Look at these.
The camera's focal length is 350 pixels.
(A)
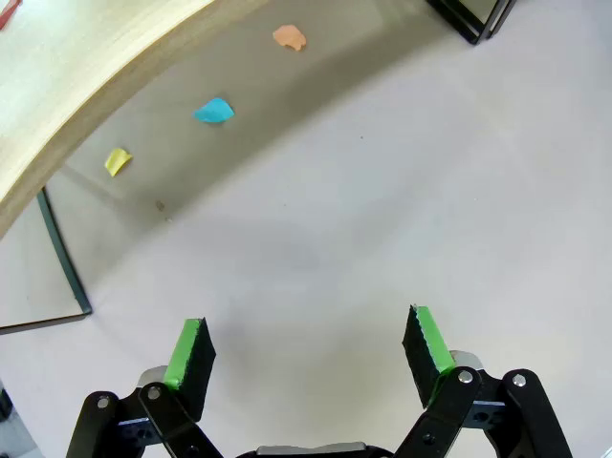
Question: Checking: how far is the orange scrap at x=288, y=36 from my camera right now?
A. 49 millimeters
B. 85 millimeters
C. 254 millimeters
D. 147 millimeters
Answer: C

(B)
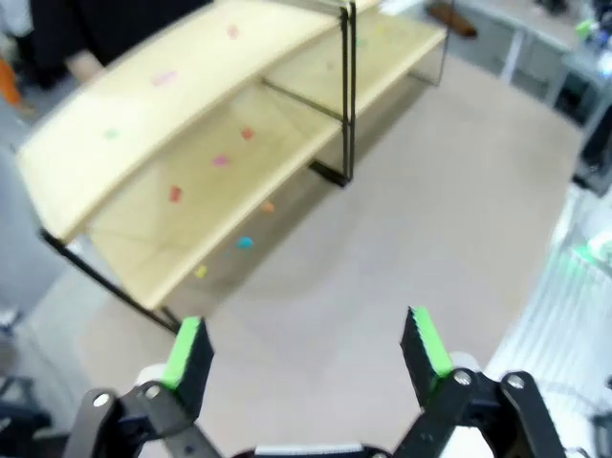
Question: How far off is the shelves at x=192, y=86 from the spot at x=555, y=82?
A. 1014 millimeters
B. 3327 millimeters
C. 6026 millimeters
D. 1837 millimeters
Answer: D

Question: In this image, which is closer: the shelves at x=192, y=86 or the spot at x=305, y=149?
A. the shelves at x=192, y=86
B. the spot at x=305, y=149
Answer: A

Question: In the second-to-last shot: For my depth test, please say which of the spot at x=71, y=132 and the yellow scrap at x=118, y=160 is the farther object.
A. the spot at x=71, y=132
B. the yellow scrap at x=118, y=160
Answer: B

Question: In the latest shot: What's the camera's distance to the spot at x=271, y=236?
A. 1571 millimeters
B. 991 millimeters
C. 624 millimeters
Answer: C

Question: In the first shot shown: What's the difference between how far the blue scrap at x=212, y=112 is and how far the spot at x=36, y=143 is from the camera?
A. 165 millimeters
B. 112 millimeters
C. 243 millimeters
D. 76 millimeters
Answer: A

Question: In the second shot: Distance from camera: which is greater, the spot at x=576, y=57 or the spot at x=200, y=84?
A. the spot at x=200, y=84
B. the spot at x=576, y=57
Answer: B

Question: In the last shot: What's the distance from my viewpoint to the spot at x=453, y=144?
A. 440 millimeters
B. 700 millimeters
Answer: B

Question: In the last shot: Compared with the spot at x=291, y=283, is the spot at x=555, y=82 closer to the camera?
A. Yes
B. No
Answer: B

